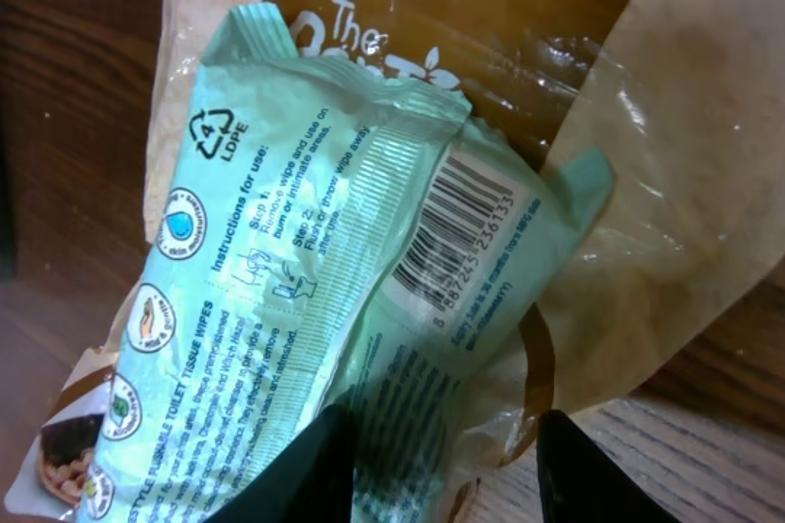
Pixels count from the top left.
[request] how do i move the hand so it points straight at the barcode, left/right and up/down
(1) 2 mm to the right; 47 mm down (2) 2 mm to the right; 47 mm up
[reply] 2
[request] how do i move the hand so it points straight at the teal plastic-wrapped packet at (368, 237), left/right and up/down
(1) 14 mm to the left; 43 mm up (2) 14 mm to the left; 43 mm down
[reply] 1
